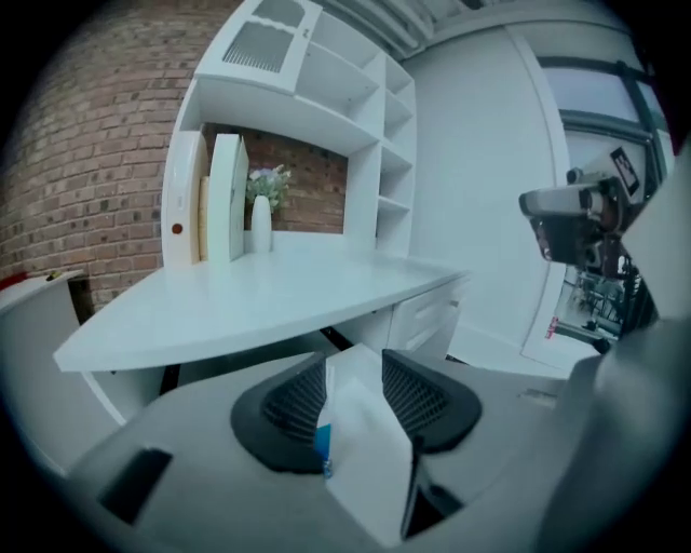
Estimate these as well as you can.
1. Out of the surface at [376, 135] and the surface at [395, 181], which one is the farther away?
The surface at [395, 181].
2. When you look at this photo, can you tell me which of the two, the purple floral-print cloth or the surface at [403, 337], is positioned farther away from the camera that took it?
Purple floral-print cloth not visible.
